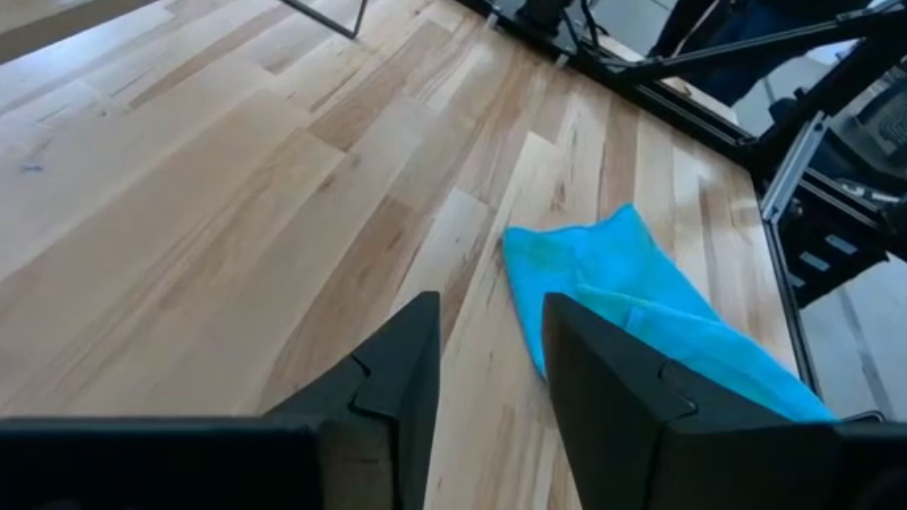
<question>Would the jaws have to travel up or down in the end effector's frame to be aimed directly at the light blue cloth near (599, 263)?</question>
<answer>down</answer>
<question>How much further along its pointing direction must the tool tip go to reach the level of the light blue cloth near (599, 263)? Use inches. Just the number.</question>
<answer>11.9</answer>
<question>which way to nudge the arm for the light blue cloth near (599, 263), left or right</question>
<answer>right</answer>
